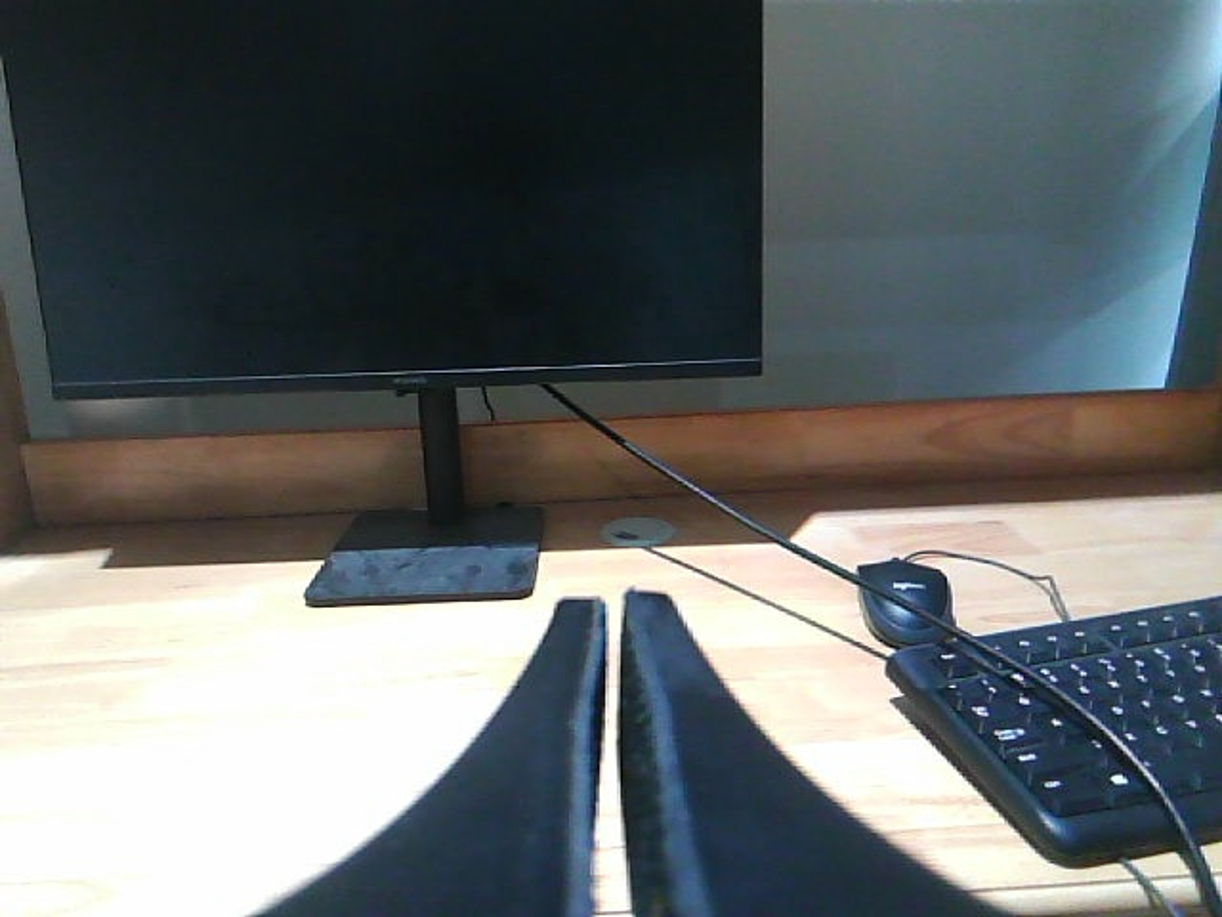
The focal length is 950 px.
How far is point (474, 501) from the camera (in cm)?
88.3
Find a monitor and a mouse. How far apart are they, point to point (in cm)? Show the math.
Monitor: pixel (384, 191), depth ≈ 67.6 cm
Mouse: pixel (913, 593), depth ≈ 63.1 cm
Offset in the image plane ≈ 45.6 cm
Depth offset = 67.6 - 63.1 = 4.5 cm
Straight-line distance = √(offset in the image plane² + depth offset²) = √(45.6² + 4.5²) = 45.8 cm
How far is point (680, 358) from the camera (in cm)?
70.7
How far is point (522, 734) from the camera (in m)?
0.08
